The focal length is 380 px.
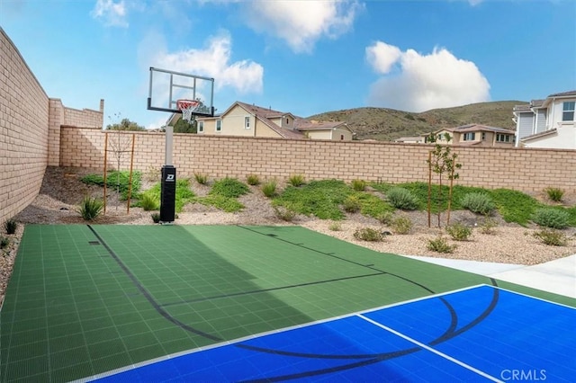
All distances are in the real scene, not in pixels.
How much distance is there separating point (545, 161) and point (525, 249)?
8716mm

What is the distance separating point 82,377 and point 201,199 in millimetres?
11016

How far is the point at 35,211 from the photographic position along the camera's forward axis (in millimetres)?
10117

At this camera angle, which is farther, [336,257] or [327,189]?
[327,189]

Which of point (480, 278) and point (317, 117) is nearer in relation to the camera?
point (480, 278)

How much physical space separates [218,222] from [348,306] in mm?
7137

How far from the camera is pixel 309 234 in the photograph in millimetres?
10133

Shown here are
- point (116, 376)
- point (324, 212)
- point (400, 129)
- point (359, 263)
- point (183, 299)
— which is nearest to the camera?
point (116, 376)

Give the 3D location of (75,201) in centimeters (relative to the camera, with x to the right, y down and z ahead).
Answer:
(-728, 35, 1291)

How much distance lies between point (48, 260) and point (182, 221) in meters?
4.97

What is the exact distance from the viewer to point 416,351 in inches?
135

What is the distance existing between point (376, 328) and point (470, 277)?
3241 millimetres

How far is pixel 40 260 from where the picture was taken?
593cm

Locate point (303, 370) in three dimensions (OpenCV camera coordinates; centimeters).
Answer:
(13, 143, 300)

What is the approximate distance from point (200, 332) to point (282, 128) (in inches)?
1482

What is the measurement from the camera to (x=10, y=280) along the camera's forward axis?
16.0ft

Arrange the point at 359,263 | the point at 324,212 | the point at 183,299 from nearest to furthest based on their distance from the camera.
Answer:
the point at 183,299, the point at 359,263, the point at 324,212

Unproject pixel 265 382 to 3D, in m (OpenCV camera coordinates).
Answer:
(-0.17, 1.42, 2.81)

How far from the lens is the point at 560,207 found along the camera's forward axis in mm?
13930

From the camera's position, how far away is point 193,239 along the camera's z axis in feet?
27.6

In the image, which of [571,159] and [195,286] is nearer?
[195,286]

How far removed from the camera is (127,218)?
1071cm

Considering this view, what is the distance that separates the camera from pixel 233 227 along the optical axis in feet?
34.8
